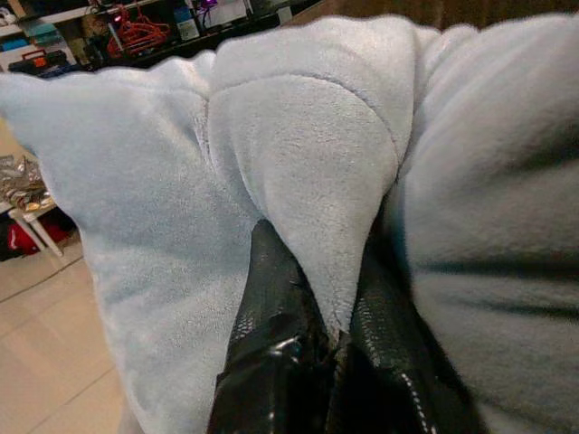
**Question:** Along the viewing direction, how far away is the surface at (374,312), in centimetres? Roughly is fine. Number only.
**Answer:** 6

